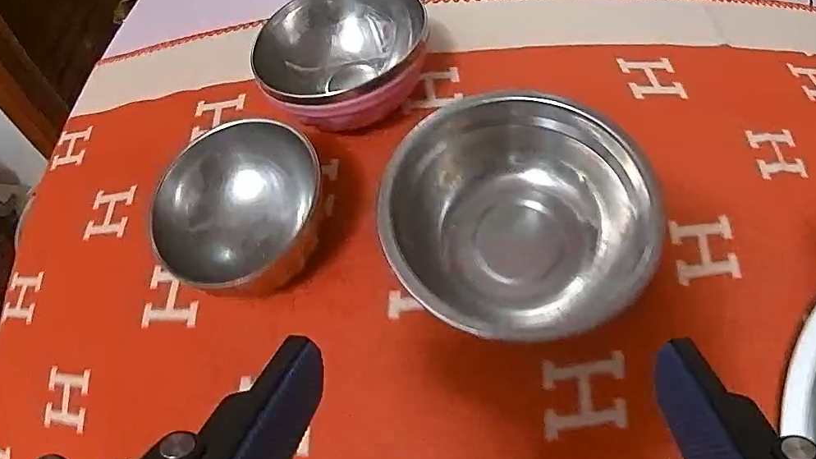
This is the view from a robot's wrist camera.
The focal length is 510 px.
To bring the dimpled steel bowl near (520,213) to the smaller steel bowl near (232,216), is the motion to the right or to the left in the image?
left
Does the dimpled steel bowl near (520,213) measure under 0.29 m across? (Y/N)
Y
